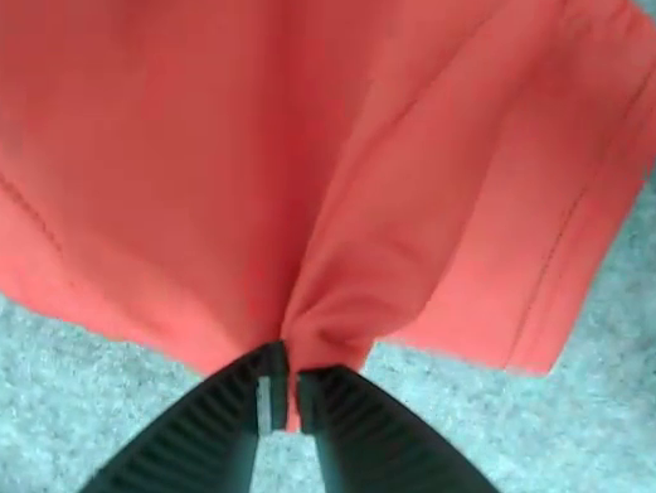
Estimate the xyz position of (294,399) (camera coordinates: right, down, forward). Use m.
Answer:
(-0.008, 0.034, 0.125)

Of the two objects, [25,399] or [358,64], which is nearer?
[358,64]

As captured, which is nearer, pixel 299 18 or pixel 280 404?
pixel 280 404

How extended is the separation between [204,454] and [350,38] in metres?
0.104

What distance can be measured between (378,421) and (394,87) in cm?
8.5

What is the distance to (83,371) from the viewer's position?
192 mm

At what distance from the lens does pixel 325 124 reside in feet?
0.488

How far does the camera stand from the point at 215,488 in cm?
9.0

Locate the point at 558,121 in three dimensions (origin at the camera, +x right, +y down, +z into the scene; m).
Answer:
(0.063, -0.034, 0.158)

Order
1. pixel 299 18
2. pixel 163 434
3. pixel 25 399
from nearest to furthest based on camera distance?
pixel 163 434 < pixel 299 18 < pixel 25 399

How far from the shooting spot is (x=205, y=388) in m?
0.108

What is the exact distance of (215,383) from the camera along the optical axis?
111 millimetres

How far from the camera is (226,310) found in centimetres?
14.2

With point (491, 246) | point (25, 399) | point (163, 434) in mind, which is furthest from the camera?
point (25, 399)

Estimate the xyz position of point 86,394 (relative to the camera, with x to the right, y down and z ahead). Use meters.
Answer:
(-0.084, 0.051, 0.195)

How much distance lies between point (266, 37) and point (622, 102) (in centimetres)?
9.8

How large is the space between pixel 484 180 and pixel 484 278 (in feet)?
0.098

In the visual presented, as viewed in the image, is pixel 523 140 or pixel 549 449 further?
pixel 549 449

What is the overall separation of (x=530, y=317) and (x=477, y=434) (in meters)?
0.059

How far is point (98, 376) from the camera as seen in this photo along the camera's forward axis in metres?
0.193

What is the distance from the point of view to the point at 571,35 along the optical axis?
0.495ft

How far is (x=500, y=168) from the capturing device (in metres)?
0.161

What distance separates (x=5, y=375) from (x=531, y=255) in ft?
0.580
